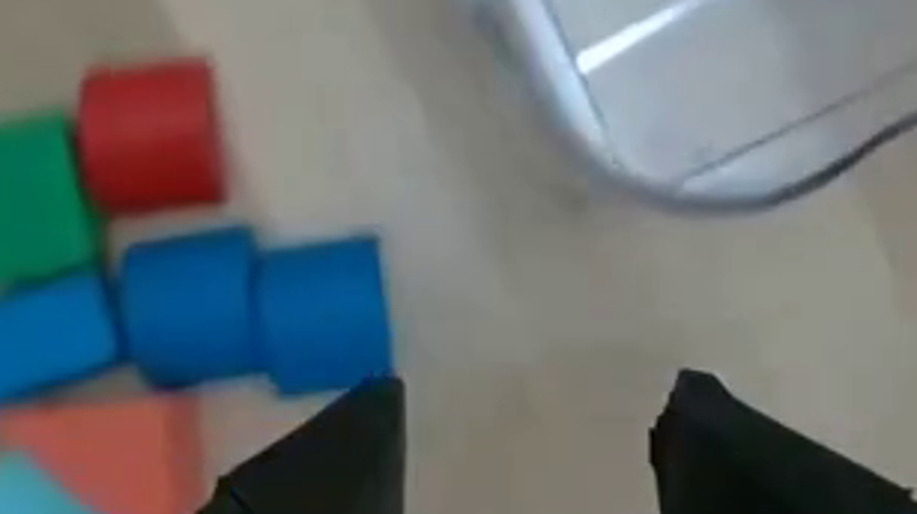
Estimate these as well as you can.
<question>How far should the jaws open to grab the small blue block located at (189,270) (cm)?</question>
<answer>around 3.1 centimetres</answer>
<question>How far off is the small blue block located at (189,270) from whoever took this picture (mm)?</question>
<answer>around 227 millimetres</answer>
